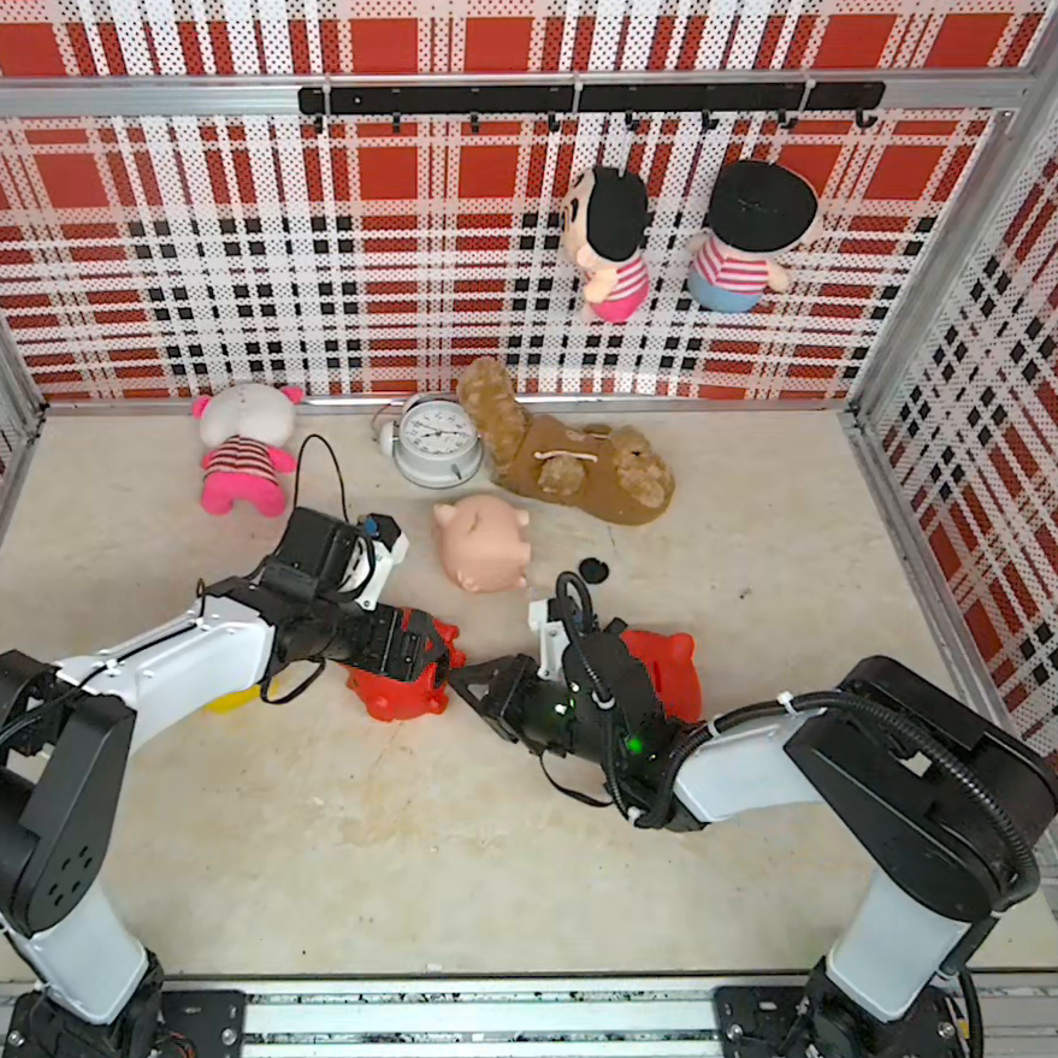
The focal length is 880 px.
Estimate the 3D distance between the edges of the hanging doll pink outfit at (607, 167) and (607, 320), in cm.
16.6
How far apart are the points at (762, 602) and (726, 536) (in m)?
0.10
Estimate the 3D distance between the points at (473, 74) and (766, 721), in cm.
69.4
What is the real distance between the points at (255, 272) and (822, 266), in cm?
71.8
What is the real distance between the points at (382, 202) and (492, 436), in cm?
30.8
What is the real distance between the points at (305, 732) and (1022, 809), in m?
0.64
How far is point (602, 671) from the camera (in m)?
0.72
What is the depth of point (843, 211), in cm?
105.6
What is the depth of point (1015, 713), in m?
0.99
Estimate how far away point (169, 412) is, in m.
1.28
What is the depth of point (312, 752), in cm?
91.9
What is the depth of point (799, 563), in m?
1.06
